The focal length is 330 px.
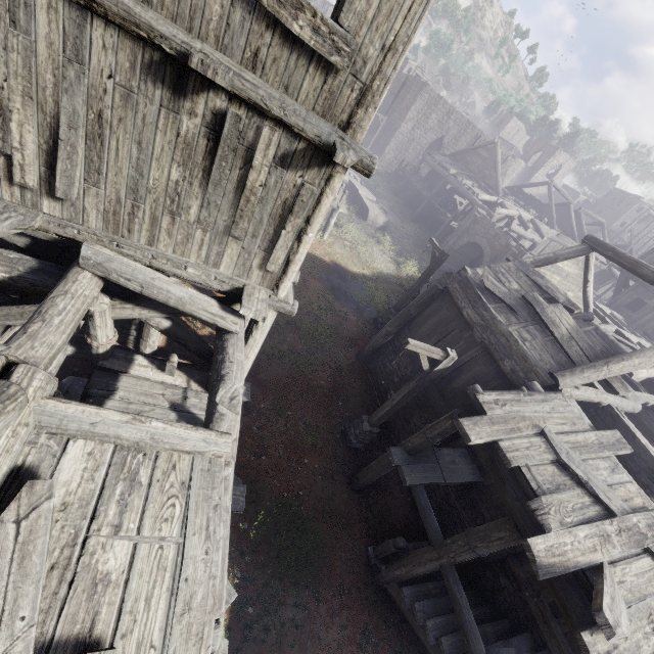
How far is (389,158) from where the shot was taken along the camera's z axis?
3797 cm

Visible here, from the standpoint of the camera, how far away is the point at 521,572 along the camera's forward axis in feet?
24.7

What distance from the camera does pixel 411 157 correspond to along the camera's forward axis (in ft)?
127

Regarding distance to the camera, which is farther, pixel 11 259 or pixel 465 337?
pixel 465 337

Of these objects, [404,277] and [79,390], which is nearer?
[79,390]

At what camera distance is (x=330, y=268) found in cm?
1761

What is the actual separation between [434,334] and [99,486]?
33.2 ft

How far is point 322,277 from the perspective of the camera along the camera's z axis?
16547 millimetres

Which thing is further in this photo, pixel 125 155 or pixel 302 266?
pixel 302 266

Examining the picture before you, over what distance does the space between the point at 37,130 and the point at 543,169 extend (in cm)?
7216

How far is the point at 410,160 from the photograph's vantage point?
128 feet

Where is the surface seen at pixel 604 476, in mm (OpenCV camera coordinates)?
(5283, 2851, 6227)

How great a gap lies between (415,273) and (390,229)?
18.5 feet

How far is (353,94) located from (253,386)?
8.52 m

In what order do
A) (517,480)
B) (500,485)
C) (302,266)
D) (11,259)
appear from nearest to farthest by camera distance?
(11,259) → (517,480) → (500,485) → (302,266)

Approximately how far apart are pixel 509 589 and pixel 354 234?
19.3 meters

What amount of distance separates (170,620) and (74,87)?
5.60 m

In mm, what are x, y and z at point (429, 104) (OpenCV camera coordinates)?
(11012, -23832, 35062)

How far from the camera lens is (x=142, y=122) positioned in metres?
4.02

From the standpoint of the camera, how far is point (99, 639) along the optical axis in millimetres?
2607

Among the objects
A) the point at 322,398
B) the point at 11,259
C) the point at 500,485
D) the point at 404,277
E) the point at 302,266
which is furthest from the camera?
the point at 404,277

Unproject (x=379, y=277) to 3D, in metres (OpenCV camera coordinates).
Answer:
(3.26, -3.07, 20.23)

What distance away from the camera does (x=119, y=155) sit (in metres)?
4.22
